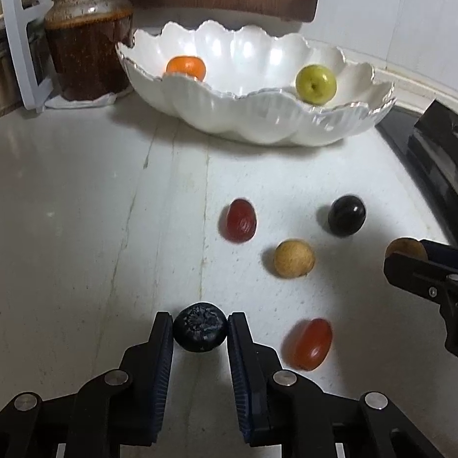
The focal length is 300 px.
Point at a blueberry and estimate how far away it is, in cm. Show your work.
Pixel: (199, 327)
Opposite edges: (187, 307), (213, 349)
Apparent span = sqrt((213 - 187)^2 + (349 - 307)^2) = 49 px
Real span ≈ 2.0 cm
Distance = focal length * real span / apparent span = 300 * 2.0 / 49 = 12.2 cm
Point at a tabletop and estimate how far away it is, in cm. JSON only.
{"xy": [31, 229], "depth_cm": 18.6}
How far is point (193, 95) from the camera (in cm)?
19.1
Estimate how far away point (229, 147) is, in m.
0.252
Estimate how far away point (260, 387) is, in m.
0.073
